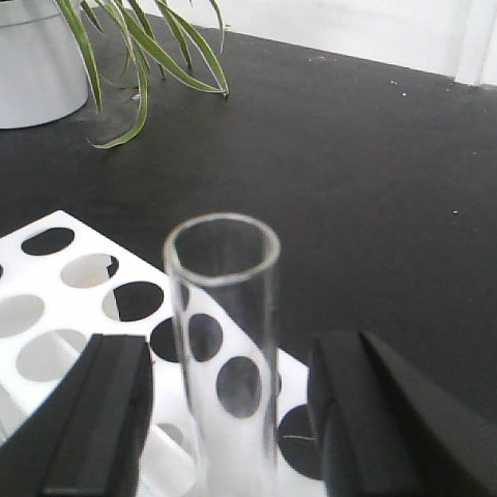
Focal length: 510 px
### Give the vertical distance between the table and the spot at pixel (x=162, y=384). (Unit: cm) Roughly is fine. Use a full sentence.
Relative to the table, the height of the spot at pixel (x=162, y=384) is 10 cm.

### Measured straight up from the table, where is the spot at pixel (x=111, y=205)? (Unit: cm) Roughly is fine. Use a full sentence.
Relative to the table, the height of the spot at pixel (x=111, y=205) is 0 cm.

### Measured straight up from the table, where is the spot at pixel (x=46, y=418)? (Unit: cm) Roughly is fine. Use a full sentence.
Measured up from the table, the spot at pixel (x=46, y=418) is at 16 cm.

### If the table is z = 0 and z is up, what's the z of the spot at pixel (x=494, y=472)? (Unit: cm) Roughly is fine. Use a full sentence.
Relative to the table, the height of the spot at pixel (x=494, y=472) is 17 cm.

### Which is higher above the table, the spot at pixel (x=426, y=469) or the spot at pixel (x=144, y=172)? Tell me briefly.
The one that's higher is the spot at pixel (x=426, y=469).

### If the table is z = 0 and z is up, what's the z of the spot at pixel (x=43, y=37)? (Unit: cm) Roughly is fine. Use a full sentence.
Relative to the table, the height of the spot at pixel (x=43, y=37) is 9 cm.

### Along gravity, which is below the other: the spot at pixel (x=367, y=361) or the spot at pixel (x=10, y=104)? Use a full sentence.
Of the spot at pixel (x=367, y=361) and the spot at pixel (x=10, y=104), the spot at pixel (x=10, y=104) is lower.

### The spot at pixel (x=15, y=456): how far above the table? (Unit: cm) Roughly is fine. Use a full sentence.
Relative to the table, the height of the spot at pixel (x=15, y=456) is 16 cm.

